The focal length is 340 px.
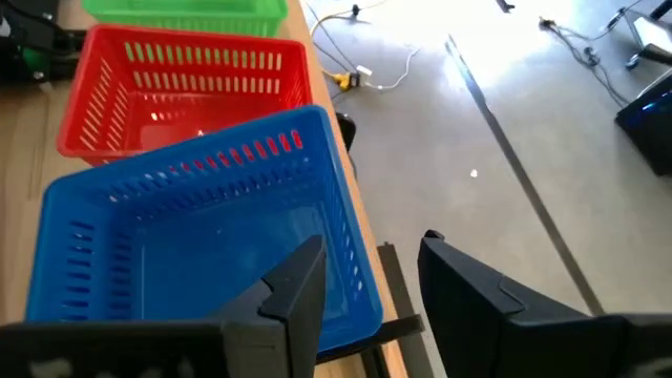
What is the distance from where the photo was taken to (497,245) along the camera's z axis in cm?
154.9

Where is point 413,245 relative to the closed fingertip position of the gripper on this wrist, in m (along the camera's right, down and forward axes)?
(0.285, 0.214, 1.329)

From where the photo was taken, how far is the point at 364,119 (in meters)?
1.725

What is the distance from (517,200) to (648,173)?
1.063 m

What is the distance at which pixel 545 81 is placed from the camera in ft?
7.551

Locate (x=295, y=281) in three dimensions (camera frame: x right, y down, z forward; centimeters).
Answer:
(-1.0, 1.9, 7.2)

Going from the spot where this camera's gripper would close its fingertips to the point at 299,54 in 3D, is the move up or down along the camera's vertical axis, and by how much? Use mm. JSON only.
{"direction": "up", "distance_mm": 136}

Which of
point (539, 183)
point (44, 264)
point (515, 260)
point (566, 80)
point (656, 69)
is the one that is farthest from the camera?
point (656, 69)

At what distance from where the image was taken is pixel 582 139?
208.3cm

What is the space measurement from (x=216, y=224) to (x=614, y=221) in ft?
7.216

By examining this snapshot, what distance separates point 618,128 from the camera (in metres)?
2.233

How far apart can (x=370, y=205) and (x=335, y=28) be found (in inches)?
46.54

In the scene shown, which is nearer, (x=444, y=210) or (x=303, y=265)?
(x=303, y=265)

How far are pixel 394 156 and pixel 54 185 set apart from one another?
5.042ft

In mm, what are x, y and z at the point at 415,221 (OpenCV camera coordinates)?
(317, 136, 1500)

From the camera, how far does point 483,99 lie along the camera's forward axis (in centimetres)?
204.9

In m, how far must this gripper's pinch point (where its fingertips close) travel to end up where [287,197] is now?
0.158

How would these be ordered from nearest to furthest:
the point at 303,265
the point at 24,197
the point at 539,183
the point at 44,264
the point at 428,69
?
the point at 303,265 < the point at 44,264 < the point at 24,197 < the point at 539,183 < the point at 428,69

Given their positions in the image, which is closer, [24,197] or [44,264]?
[44,264]

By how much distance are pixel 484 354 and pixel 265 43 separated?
0.294 meters

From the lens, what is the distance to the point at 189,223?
0.243 m

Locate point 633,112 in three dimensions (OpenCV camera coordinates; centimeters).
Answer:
(187.3, -49.8, 217.5)

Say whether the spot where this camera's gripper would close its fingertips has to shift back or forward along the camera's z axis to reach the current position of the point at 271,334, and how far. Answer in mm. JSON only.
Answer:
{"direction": "back", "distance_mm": 61}

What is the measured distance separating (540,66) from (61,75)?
2706 millimetres

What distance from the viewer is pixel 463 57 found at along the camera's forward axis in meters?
2.215

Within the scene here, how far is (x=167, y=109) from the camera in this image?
0.994 ft
